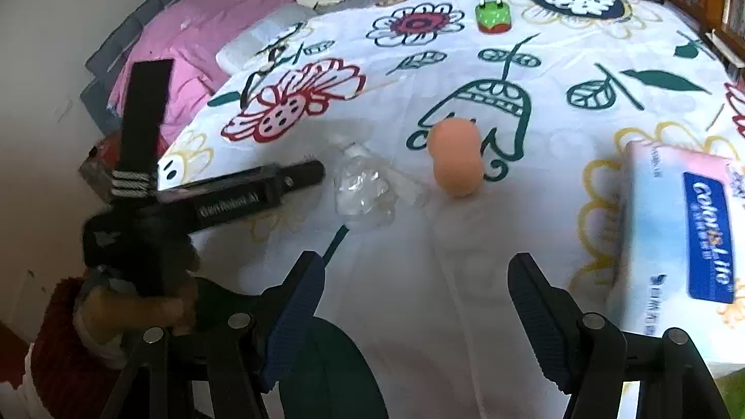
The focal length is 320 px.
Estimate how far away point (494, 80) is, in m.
0.294
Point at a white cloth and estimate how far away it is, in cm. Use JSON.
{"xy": [517, 225], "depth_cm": 19.2}
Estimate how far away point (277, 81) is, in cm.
41.4
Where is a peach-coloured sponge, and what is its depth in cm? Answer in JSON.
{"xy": [458, 157], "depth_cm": 20.5}
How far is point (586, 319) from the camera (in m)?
0.071
